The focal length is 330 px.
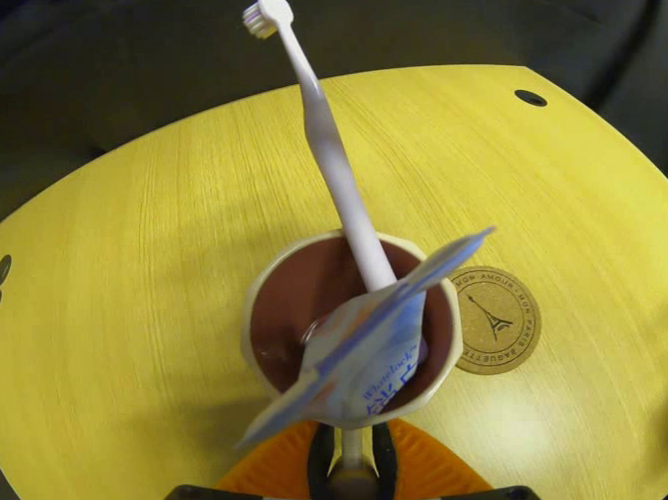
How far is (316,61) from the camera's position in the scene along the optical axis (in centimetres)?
37.2

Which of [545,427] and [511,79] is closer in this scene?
[545,427]

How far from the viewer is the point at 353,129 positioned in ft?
1.14

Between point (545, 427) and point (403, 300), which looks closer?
point (403, 300)

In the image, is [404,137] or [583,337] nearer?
[583,337]

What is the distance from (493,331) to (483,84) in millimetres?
444

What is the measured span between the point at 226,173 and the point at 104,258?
0.540 feet

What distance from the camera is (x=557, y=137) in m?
0.34

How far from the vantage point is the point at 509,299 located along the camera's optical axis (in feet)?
0.72

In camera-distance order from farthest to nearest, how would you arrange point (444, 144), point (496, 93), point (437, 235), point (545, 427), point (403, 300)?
point (496, 93) > point (444, 144) > point (437, 235) > point (545, 427) > point (403, 300)

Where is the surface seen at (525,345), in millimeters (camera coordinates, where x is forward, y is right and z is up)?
(198, 143, -79)

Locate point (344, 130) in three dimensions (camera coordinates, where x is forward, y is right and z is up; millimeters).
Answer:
(347, 10, 157)

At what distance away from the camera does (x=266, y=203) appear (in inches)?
11.42

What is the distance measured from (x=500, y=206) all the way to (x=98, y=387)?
16.24 inches

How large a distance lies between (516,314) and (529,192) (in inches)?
6.12

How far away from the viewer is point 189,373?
20.6cm

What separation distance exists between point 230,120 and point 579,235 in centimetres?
43.3

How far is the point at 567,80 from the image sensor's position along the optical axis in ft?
1.53

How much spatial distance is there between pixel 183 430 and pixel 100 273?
0.19 m

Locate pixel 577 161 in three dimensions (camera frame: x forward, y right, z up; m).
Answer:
(0.309, 0.305, 0.139)

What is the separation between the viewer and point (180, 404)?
19.3 centimetres

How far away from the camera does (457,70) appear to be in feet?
1.44

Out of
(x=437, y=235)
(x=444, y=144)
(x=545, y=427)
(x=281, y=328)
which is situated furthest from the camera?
(x=444, y=144)
